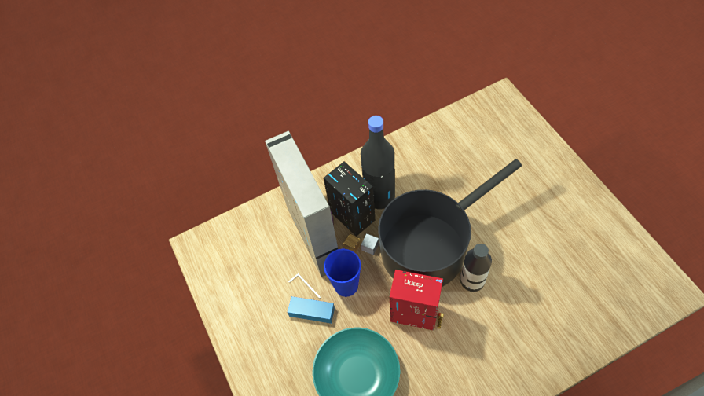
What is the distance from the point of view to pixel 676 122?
253.5 centimetres

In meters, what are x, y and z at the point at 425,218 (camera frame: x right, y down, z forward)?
(0.176, 0.048, 1.423)

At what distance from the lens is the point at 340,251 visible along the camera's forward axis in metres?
1.28

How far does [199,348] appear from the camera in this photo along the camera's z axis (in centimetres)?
217.7

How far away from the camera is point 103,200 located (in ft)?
8.30

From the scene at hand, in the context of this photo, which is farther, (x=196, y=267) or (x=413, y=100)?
(x=413, y=100)

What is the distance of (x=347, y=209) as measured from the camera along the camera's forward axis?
1.33 meters

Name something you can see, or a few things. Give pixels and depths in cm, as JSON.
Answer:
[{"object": "cup", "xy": [343, 270], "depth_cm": 134.6}, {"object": "bottle", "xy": [379, 164], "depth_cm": 128.2}, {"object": "block", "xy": [352, 243], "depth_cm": 137.4}, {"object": "box", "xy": [303, 199], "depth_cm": 113.8}]

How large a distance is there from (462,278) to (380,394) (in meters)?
0.31

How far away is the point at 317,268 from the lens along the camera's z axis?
4.498 feet

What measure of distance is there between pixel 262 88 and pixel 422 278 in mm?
1825

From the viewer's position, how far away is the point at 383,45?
2.87 m

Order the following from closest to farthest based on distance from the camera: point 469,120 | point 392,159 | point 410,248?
1. point 392,159
2. point 410,248
3. point 469,120

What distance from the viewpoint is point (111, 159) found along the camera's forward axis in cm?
263.9

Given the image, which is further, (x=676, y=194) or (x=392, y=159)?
(x=676, y=194)

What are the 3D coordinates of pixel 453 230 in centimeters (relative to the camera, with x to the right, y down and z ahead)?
(24.1, 7.7, 140.1)

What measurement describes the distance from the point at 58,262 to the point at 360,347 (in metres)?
1.65

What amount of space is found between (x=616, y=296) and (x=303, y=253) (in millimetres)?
707
